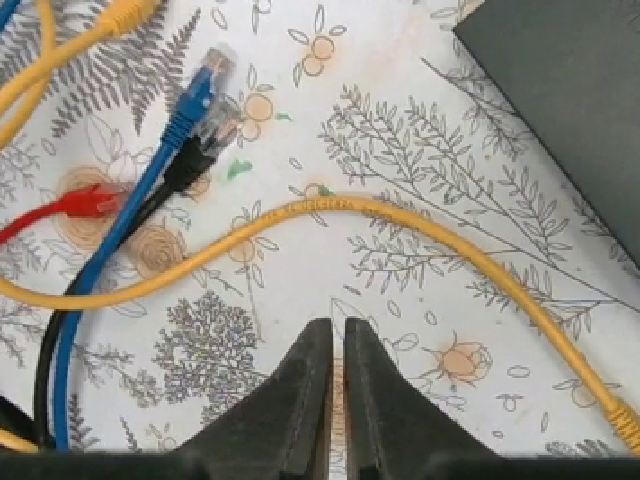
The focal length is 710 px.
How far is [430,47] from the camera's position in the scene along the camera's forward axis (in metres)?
0.269

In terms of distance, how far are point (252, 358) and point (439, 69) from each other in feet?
0.478

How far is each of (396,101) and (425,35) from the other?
0.089 feet

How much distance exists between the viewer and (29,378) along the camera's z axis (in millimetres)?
357

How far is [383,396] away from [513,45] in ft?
0.561

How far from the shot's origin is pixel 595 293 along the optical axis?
0.258 metres

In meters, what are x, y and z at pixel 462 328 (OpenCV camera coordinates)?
(0.056, 0.035, 0.277)

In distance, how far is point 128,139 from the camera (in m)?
0.320

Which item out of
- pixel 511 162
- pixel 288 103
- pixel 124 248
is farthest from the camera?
pixel 124 248

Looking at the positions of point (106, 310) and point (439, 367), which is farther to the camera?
point (106, 310)

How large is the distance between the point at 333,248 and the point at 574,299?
9.7 cm

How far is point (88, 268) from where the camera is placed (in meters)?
0.310

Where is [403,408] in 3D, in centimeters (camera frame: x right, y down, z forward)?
(1.2, 2.3, 9.7)

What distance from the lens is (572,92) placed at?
9.05 inches

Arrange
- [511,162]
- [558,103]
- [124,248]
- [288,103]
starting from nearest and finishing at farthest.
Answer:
1. [558,103]
2. [511,162]
3. [288,103]
4. [124,248]

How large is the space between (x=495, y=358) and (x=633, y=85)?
0.113 meters

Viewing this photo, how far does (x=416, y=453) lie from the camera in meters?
0.081

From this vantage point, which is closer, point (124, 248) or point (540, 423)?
point (540, 423)

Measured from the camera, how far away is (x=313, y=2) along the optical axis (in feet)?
0.927

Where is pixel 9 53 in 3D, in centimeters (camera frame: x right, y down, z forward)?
(-14.6, -8.8, 33.8)

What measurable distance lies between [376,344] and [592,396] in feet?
0.547

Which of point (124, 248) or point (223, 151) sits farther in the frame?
point (124, 248)

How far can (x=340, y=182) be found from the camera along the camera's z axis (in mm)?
287
